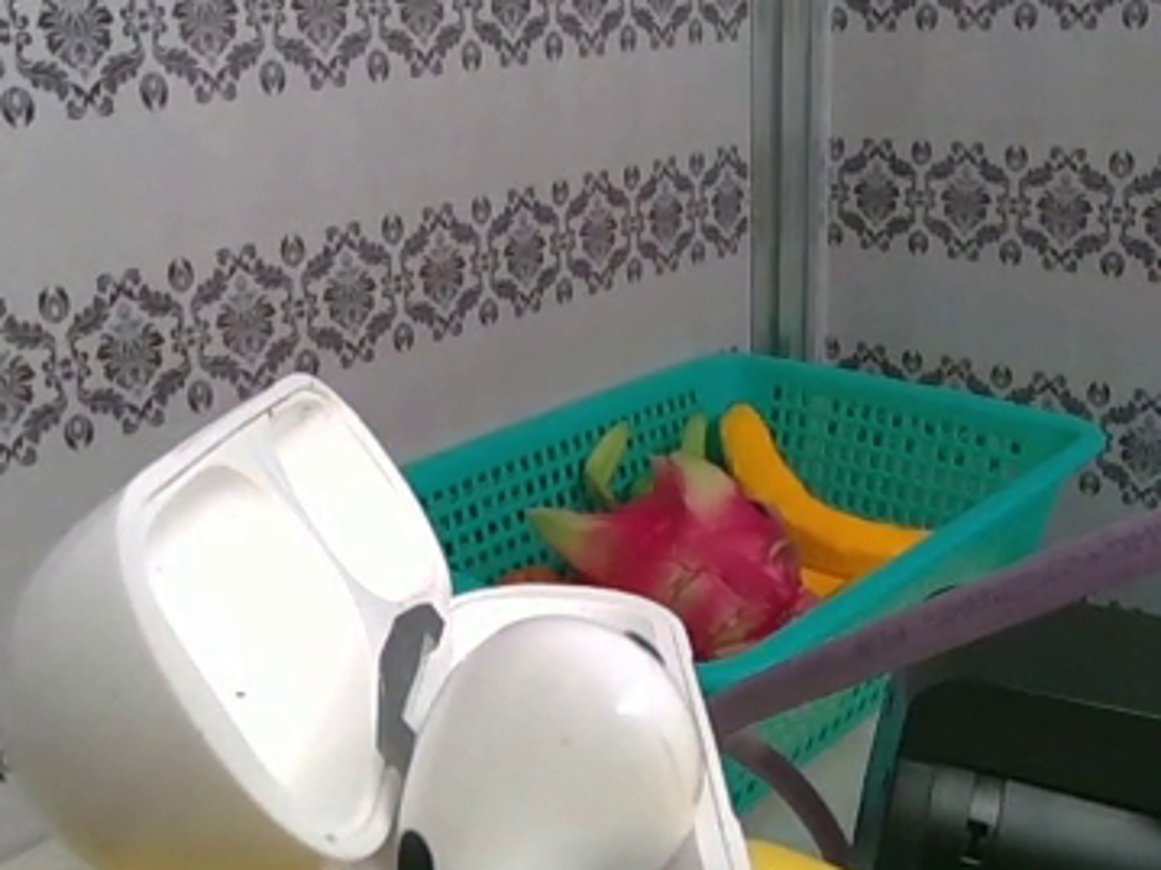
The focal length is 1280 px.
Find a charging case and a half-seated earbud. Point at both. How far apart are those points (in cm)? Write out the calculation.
Charging case: at (234, 648), depth ≈ 6.2 cm
Half-seated earbud: at (557, 764), depth ≈ 6.2 cm
Gap across the image ≈ 1.7 cm
Depth gap = 6.2 − 6.2 = 0.0 cm
Total distance = √(gap across the image² + depth gap²) = √(1.7² + 0.0²) = 1.7 cm
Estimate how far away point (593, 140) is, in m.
0.72
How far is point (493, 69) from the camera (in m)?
0.66
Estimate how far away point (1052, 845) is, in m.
0.21
